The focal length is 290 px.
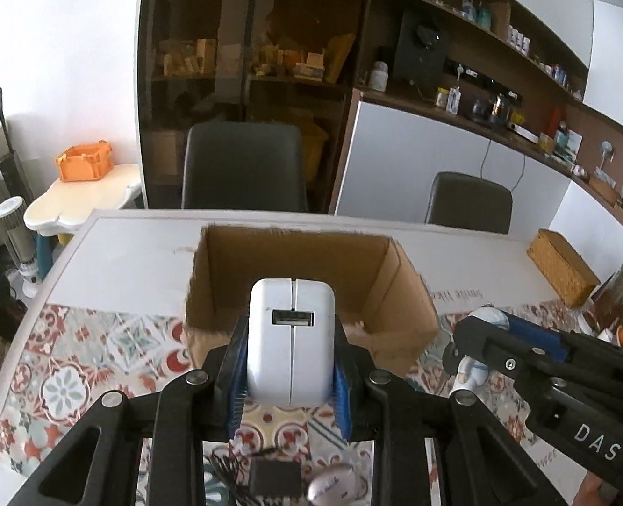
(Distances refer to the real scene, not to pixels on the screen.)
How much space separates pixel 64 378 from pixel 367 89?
1263mm

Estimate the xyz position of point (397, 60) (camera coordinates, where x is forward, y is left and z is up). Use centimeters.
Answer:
(110.8, -43.0, 91.4)

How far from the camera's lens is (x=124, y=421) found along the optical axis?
5.6cm

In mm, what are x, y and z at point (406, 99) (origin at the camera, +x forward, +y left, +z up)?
(1057, -420, 650)

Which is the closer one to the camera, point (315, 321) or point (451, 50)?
point (315, 321)

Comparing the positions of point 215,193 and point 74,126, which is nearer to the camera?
point 215,193

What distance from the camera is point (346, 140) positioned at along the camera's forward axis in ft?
3.415

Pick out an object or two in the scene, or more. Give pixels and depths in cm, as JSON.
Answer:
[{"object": "white charger", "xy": [291, 345], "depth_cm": 9.1}, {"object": "mouse", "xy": [331, 490], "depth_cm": 21.4}, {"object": "open cardboard box", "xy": [298, 255], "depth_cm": 34.5}]

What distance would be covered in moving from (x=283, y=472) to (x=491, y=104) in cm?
168.8

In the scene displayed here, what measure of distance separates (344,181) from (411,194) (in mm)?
309

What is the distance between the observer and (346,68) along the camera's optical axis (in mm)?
940

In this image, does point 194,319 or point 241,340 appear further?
point 194,319

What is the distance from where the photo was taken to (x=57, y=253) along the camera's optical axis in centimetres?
97.9

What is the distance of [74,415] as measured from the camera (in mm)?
217

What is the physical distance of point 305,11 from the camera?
2.606ft

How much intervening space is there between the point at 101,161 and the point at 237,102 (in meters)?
0.775

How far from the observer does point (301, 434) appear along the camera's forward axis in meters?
0.285

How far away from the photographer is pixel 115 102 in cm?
107.9
